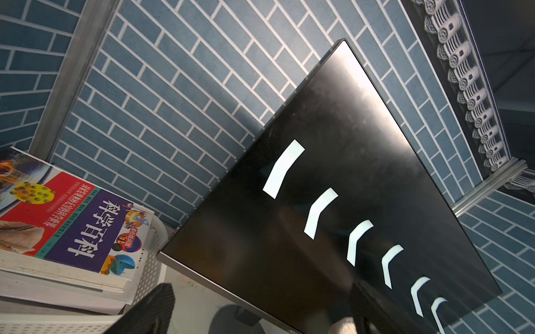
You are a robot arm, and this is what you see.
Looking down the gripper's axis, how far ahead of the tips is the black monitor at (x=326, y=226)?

about 6.6 inches

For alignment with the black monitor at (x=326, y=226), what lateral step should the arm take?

right: 4.0 inches

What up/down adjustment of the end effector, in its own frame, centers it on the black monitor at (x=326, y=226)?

down: 4.2 inches

